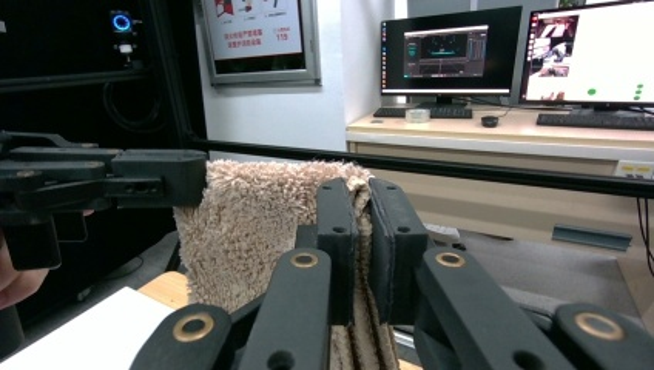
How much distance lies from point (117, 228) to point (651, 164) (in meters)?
2.166

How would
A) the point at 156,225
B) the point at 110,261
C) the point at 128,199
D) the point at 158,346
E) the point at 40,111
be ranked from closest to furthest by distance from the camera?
the point at 158,346, the point at 128,199, the point at 40,111, the point at 110,261, the point at 156,225

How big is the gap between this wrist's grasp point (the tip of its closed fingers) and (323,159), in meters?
1.090

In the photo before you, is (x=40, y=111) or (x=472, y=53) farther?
(x=472, y=53)

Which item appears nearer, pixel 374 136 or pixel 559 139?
pixel 559 139

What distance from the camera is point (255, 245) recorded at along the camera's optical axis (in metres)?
0.164

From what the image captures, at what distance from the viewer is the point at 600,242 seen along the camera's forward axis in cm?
116.4

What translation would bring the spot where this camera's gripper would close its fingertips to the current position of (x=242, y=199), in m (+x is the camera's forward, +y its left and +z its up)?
(0.052, 0.050, -0.001)

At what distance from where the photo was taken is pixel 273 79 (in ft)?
4.953

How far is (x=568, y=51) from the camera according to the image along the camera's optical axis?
1279 mm

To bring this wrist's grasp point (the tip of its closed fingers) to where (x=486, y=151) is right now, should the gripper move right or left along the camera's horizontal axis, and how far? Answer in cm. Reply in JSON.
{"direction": "right", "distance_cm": 57.0}

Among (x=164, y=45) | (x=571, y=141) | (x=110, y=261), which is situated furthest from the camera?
(x=110, y=261)

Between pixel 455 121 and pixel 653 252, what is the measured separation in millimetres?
785

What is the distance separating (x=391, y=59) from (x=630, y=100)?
3.152ft

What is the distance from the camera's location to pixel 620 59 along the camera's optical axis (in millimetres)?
1205

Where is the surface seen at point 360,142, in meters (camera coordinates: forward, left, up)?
(1.447, -0.145, 0.181)

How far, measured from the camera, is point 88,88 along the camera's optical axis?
4.278ft

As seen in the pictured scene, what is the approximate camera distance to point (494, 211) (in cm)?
131.2

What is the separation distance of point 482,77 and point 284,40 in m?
0.884

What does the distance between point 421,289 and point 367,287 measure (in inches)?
1.02

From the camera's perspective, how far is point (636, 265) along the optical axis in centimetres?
139.7

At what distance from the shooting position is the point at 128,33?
1.354 metres

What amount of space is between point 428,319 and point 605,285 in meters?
1.907

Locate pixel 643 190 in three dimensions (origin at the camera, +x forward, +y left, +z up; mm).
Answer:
(782, -745, -13)

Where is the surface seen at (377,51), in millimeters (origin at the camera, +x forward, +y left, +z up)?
(1645, -250, 655)

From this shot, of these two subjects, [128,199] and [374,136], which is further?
[374,136]

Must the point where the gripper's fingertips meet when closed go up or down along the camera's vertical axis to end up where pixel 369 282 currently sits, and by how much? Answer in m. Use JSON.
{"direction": "down", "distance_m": 0.020}
